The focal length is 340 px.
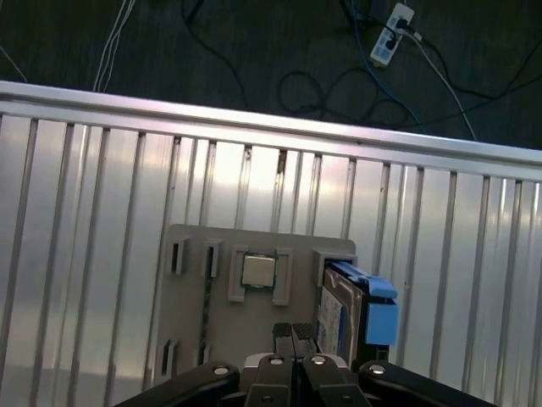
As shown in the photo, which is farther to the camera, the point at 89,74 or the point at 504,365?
the point at 89,74

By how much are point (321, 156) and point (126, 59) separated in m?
1.121

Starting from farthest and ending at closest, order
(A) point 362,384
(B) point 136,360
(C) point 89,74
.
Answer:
(C) point 89,74, (B) point 136,360, (A) point 362,384

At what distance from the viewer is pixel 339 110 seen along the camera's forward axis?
1236mm

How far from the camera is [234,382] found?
0.109 meters

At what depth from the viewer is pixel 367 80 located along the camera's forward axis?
1244 mm

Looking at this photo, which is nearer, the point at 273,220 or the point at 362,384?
the point at 362,384

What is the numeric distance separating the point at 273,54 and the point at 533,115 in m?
1.022

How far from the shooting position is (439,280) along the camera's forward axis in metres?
0.385

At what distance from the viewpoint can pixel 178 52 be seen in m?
1.218

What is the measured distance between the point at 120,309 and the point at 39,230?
12.5 cm

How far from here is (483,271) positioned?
0.385 meters

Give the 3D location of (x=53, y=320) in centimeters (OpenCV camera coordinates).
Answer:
(-23.7, 12.2, 36.4)

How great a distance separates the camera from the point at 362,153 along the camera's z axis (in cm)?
38.3

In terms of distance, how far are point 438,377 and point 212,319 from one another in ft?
0.866

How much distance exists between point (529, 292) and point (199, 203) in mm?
395

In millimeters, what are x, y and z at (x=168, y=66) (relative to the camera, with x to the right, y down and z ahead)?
(-367, -517, 1216)

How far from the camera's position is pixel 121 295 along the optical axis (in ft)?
1.217

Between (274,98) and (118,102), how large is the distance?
918 mm

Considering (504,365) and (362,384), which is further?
(504,365)

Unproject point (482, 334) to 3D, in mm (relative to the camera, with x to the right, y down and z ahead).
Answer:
(245, 145, 382)

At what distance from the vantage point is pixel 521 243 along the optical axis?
0.387m

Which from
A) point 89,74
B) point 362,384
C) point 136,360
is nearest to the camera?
point 362,384
